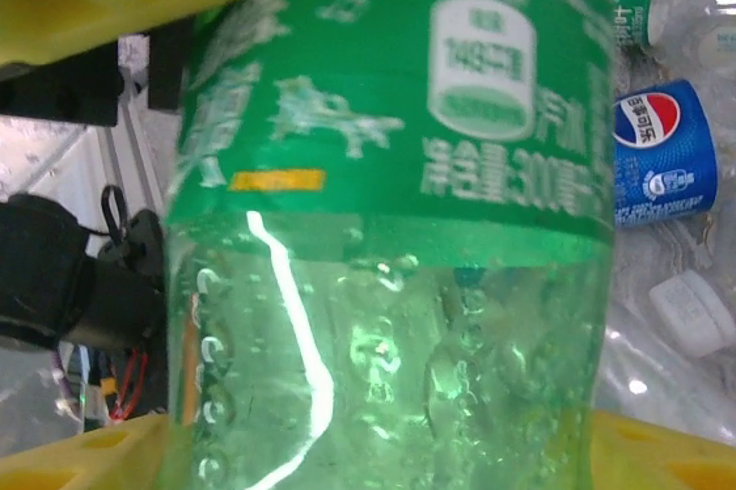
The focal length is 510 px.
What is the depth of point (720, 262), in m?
0.219
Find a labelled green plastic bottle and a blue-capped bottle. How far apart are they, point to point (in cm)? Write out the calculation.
Labelled green plastic bottle: at (392, 212), depth ≈ 5.4 cm
Blue-capped bottle: at (697, 140), depth ≈ 19.0 cm
Offset across the image ≈ 12.7 cm
Depth offset = 19.0 - 5.4 = 13.6 cm
Straight-line distance = sqrt(offset across the image^2 + depth offset^2) = sqrt(12.7^2 + 13.6^2) = 18.6 cm
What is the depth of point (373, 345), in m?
0.059
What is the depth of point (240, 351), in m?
0.062
